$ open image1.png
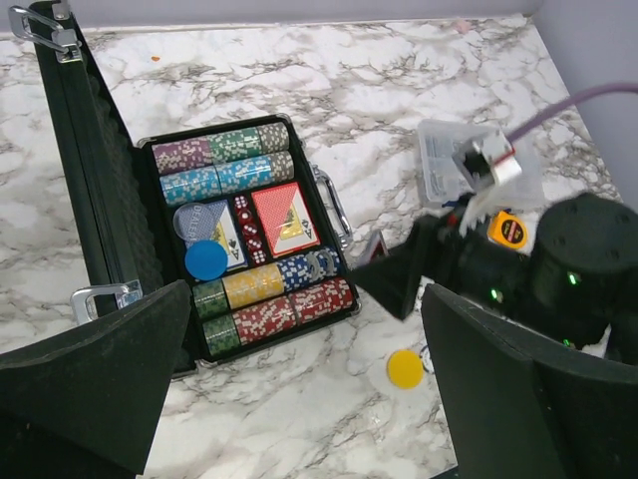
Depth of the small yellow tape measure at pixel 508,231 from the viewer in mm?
605 mm
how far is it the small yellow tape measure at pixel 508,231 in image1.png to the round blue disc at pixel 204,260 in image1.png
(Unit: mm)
455 mm
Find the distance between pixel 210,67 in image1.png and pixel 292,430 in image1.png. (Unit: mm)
523 mm
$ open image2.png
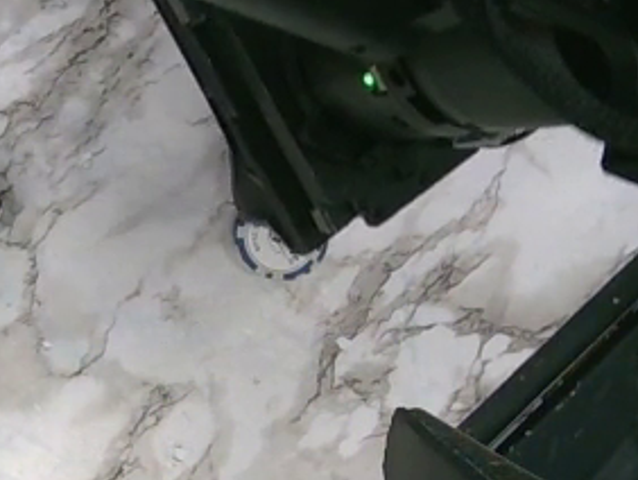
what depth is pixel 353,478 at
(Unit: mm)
432 mm
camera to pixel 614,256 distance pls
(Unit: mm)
483 mm
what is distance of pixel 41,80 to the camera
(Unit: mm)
376 mm
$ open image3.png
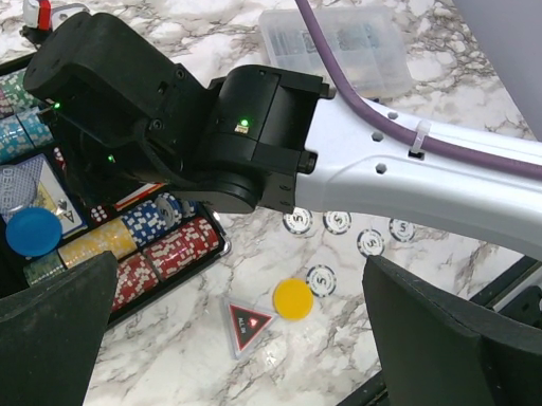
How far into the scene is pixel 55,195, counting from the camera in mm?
419 mm
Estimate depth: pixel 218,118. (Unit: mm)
242 mm
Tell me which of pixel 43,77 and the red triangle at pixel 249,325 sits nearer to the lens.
pixel 43,77
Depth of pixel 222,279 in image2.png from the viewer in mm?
407 mm
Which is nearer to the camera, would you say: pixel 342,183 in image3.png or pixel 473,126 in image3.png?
pixel 342,183 in image3.png
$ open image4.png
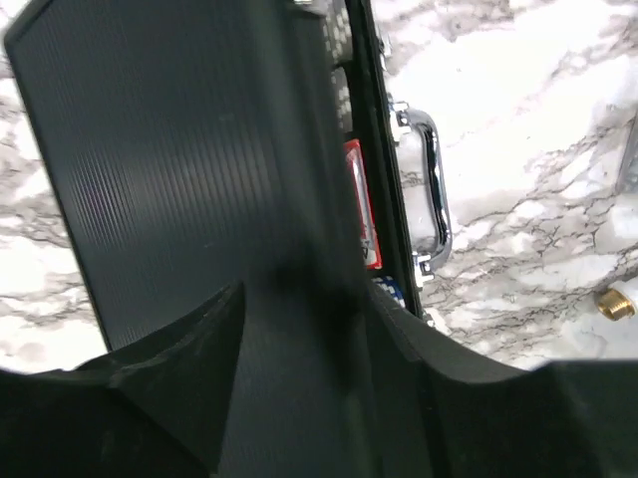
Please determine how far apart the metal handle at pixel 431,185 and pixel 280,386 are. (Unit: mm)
191 mm
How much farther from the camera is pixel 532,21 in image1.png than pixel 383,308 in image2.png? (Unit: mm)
369 mm
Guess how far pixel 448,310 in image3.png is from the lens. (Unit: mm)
92 mm
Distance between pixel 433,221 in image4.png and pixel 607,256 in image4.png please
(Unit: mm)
140 mm
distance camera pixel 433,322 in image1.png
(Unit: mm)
135 mm
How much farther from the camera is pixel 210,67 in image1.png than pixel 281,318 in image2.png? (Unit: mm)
171 mm
